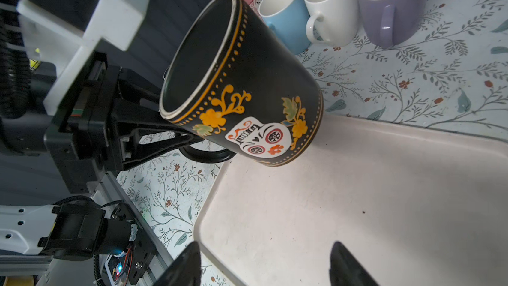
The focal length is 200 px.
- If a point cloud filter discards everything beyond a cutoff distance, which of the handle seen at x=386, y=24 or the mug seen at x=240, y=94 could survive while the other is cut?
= the mug
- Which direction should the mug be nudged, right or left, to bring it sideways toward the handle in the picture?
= right
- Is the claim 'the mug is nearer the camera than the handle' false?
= no
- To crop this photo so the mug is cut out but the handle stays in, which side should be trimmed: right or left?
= left
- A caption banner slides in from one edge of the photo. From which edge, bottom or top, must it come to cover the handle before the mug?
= top
